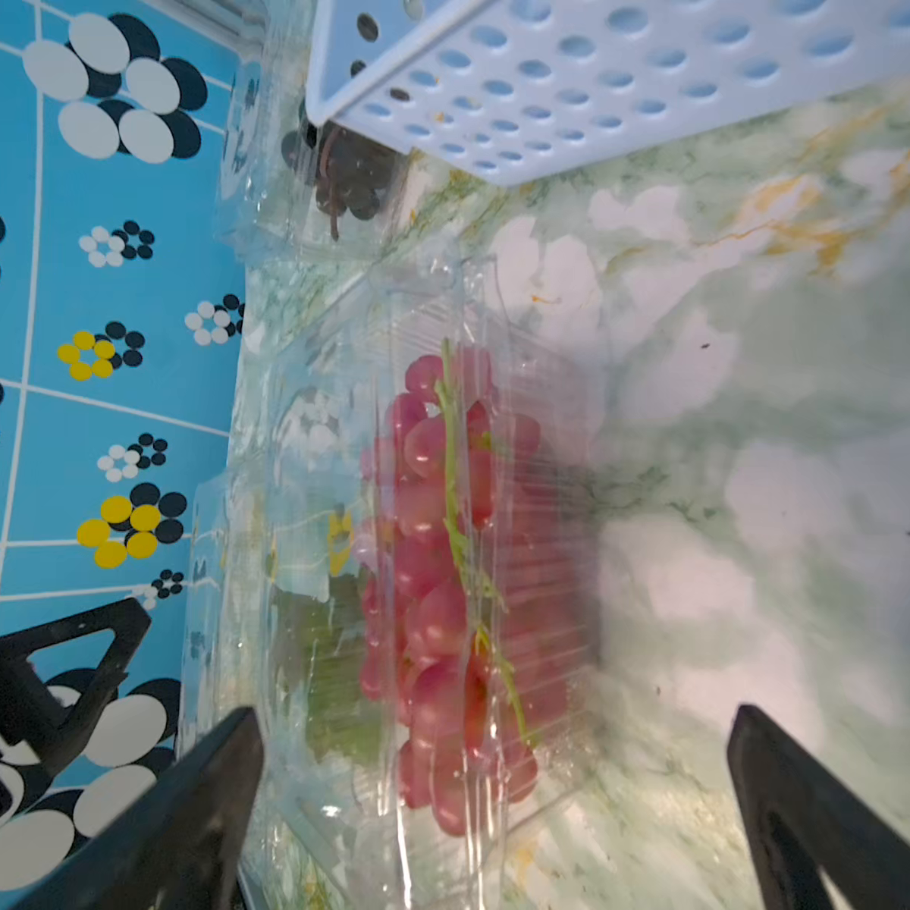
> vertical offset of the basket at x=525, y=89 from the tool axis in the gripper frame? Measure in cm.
10.7 centimetres up
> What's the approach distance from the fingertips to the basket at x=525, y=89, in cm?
10.2 centimetres
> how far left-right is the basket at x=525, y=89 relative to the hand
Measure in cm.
1.1 centimetres right
